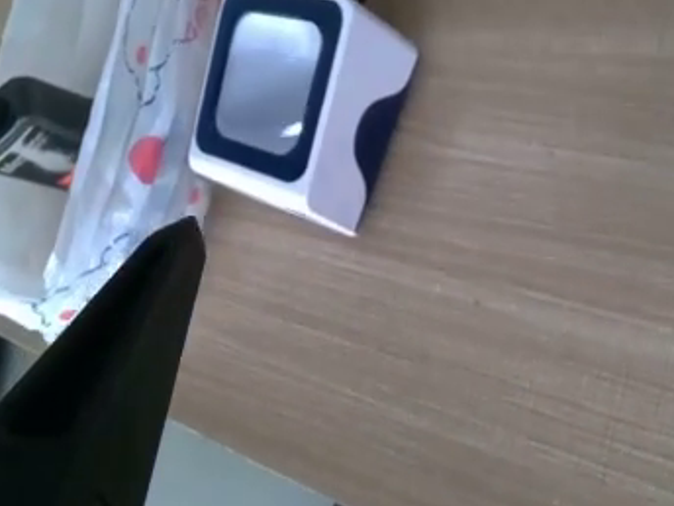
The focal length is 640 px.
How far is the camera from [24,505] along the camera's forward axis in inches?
2.83

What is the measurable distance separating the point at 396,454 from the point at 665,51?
0.216m

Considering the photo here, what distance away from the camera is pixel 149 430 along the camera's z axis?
98mm

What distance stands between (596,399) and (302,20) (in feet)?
0.730

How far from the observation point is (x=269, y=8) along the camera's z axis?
33.2 centimetres

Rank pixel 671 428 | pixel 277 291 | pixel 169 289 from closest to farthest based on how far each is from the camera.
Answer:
pixel 169 289
pixel 671 428
pixel 277 291

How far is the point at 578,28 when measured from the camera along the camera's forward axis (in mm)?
286

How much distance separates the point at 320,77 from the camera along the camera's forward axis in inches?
12.11

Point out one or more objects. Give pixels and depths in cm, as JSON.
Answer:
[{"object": "bag", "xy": [108, 134], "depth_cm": 35.9}, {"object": "scanner", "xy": [294, 104], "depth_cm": 31.5}]

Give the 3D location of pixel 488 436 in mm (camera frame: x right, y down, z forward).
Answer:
(67, 81, 276)

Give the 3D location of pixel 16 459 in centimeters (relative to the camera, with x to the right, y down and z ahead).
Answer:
(-3.7, 2.4, 7.7)

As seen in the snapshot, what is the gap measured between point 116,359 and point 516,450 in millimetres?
219

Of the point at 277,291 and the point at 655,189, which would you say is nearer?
the point at 655,189

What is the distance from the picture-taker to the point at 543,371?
26.7cm

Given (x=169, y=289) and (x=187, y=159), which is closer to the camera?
(x=169, y=289)

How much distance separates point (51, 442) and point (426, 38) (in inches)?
11.72

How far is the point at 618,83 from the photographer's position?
0.889ft

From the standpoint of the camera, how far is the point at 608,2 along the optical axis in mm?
280
